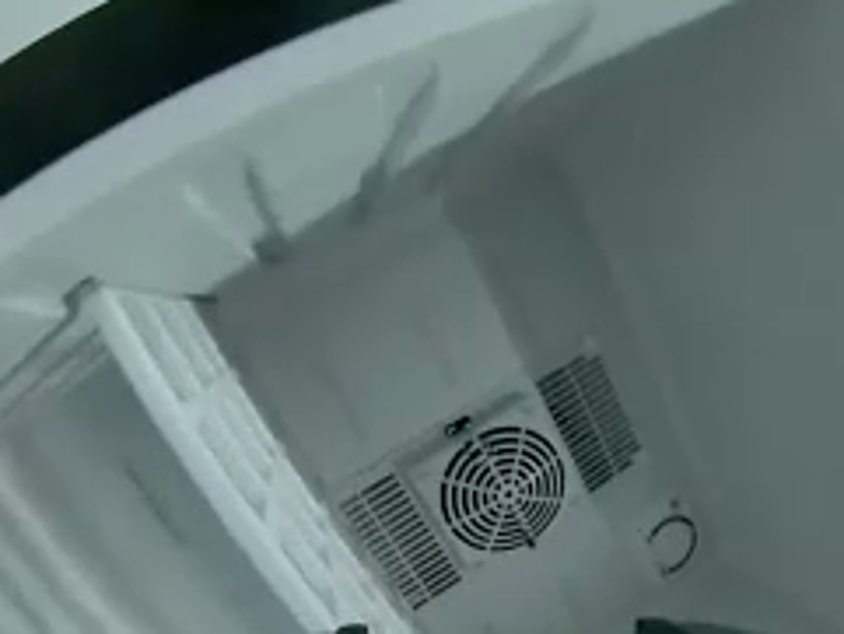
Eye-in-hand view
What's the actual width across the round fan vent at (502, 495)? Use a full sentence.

A gripper closing on the round fan vent at (502, 495) needs an opening of about 3.3 in.

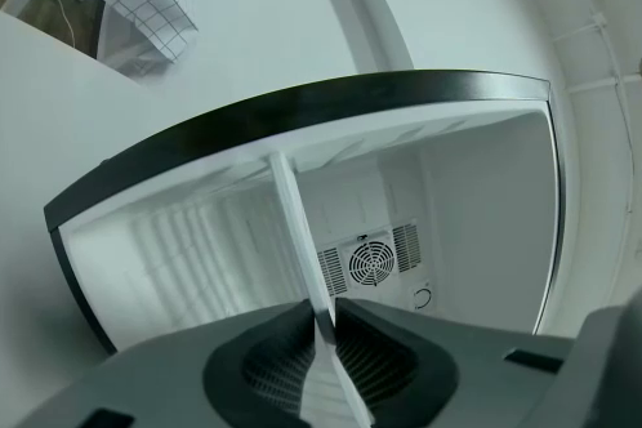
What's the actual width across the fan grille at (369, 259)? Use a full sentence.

A gripper closing on the fan grille at (369, 259) needs an opening of about 3.3 in.

